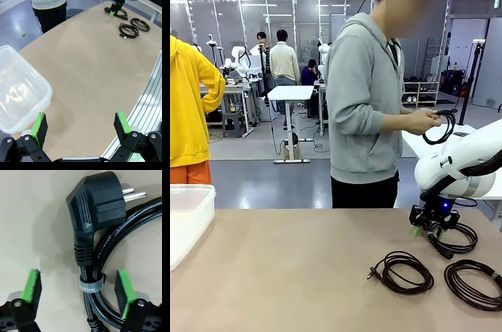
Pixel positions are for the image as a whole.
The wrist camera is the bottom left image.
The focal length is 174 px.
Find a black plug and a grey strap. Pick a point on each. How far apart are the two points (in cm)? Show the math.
Black plug: pixel (98, 209), depth ≈ 10.3 cm
Grey strap: pixel (89, 285), depth ≈ 13.6 cm
Gap in the image plane ≈ 5.6 cm
Depth gap = 13.6 - 10.3 = 3.3 cm
Distance = sqrt(gap in the image plane^2 + depth gap^2) = sqrt(5.6^2 + 3.3^2) = 6.5 cm
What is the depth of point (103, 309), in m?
0.154
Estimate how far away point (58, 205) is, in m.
0.138
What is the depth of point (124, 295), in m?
0.108
